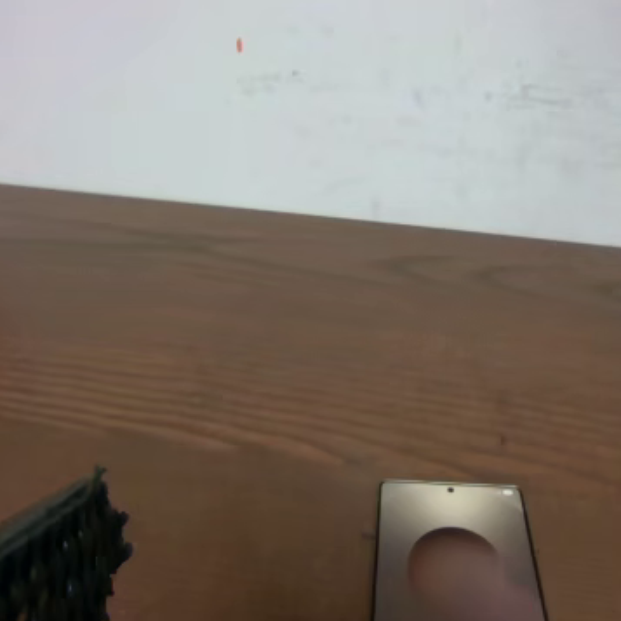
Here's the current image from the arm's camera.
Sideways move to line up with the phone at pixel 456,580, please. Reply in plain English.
Approximately 1.2 inches right.
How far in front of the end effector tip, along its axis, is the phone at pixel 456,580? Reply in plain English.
4.4 inches ahead.
